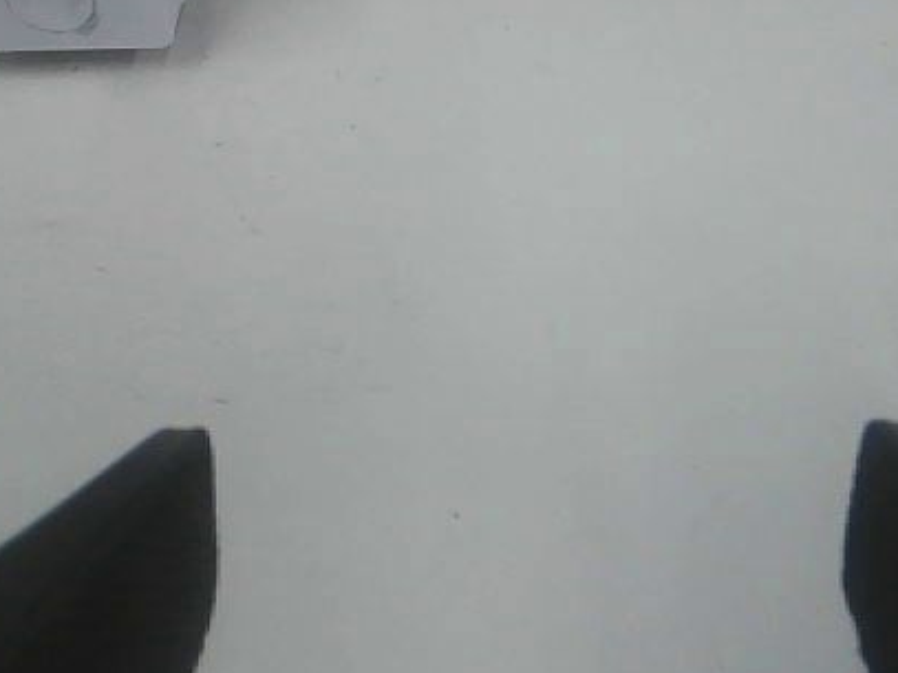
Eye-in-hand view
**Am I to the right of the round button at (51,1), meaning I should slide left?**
Yes

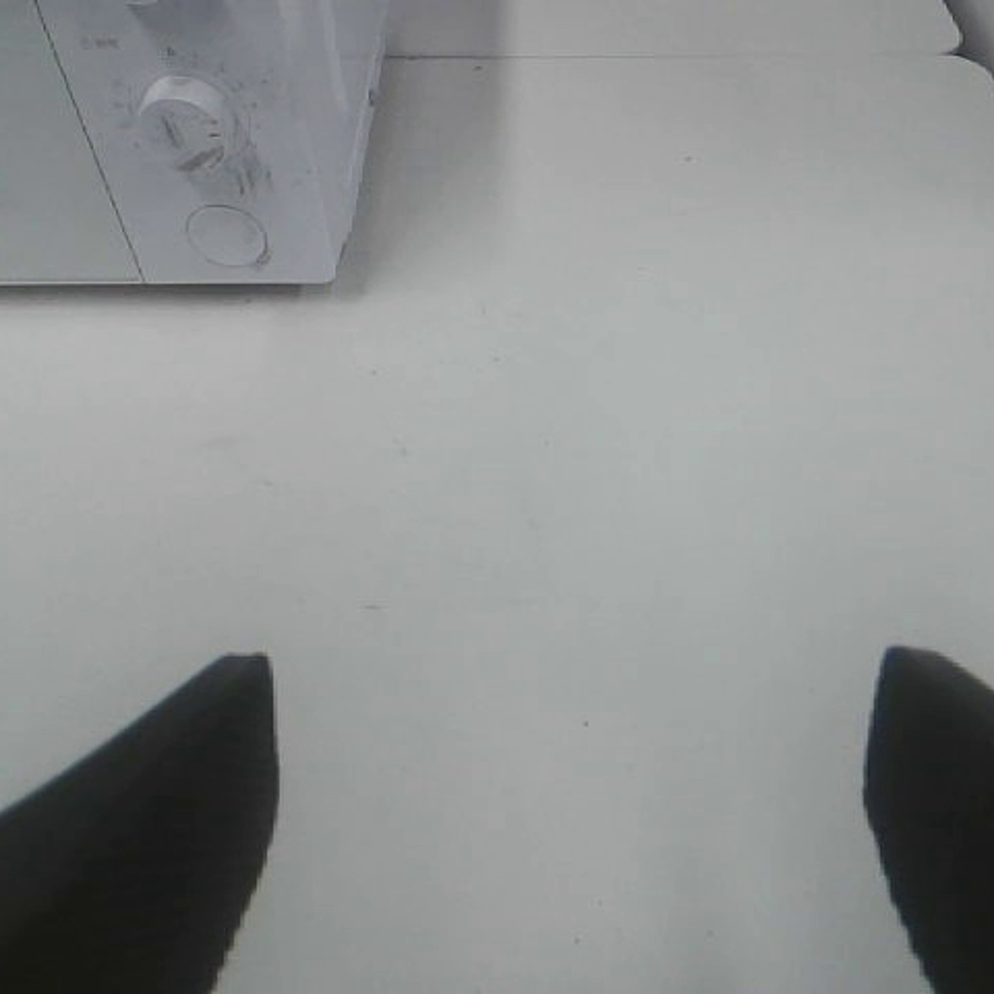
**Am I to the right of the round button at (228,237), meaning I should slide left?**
Yes

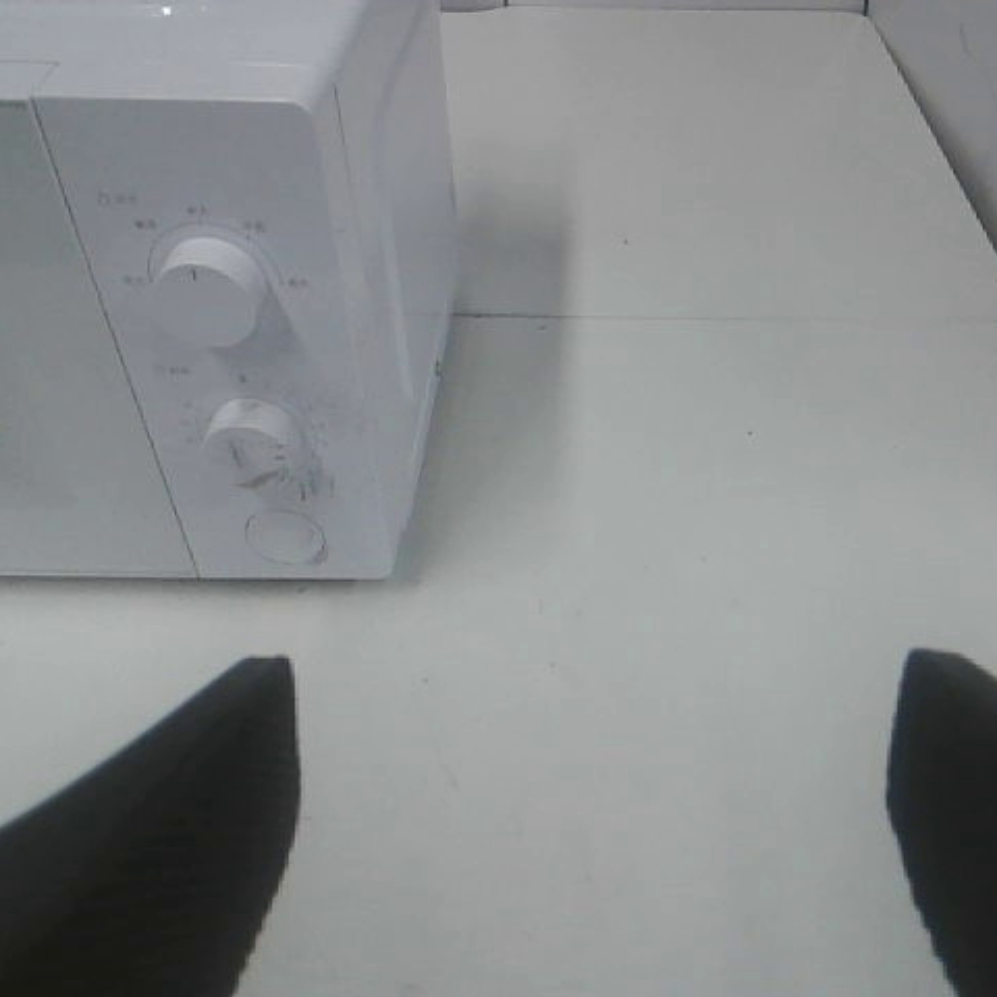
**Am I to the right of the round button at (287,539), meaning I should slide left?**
Yes

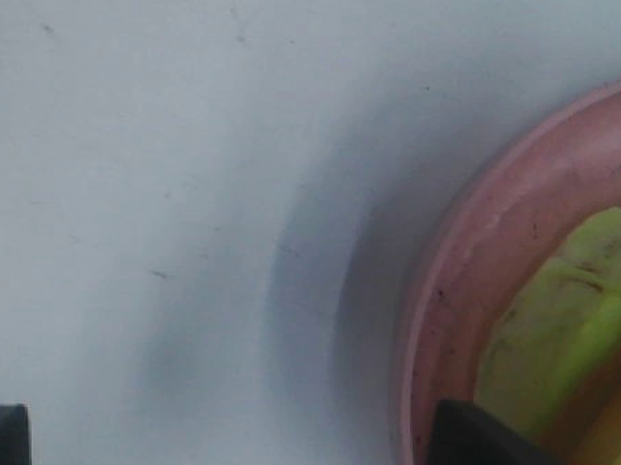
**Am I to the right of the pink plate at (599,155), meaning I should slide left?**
No

